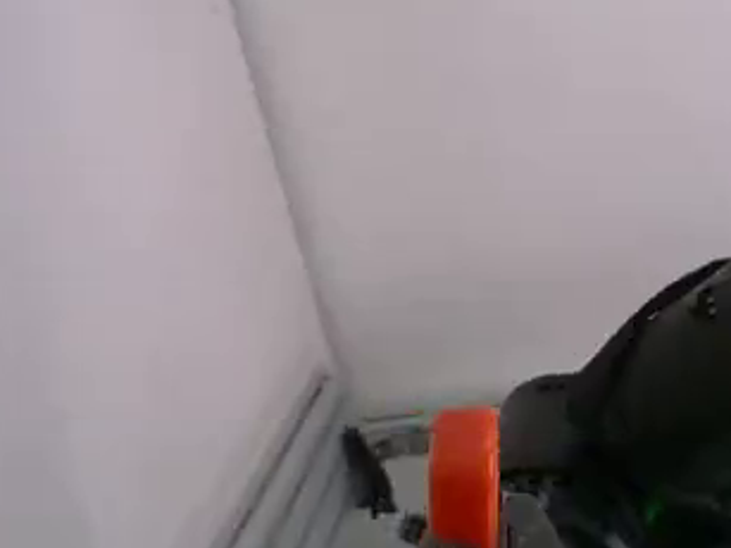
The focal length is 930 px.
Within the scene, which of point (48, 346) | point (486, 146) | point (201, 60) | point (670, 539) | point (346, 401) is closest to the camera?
point (670, 539)

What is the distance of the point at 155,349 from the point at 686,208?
53.7 centimetres

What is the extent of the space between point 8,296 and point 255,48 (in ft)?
1.544

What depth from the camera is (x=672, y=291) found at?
0.280 meters

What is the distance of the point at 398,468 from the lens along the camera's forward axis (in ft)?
3.550

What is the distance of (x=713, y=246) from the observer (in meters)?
0.933

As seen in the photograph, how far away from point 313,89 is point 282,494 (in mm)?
409

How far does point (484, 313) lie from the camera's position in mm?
1032

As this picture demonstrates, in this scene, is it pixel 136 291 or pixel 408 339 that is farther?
pixel 408 339

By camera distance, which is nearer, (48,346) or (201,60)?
(48,346)

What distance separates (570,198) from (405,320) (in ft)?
0.774

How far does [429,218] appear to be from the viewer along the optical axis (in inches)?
39.57

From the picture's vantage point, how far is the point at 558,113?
3.032 feet

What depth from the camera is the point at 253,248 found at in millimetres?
937

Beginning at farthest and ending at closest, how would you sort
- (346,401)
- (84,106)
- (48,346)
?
1. (346,401)
2. (84,106)
3. (48,346)

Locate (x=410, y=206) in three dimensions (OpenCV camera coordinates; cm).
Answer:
(5.0, -7.4, 100.6)

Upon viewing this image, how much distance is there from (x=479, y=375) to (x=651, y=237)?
25.3cm

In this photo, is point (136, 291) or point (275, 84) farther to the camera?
point (275, 84)

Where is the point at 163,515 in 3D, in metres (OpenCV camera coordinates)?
(-0.147, 0.178, 0.723)

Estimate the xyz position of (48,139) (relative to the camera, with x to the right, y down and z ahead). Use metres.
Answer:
(-0.212, -0.092, 0.652)

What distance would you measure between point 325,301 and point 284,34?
30.0 cm

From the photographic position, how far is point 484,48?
36.17 inches

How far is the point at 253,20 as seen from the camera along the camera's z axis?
96.9cm
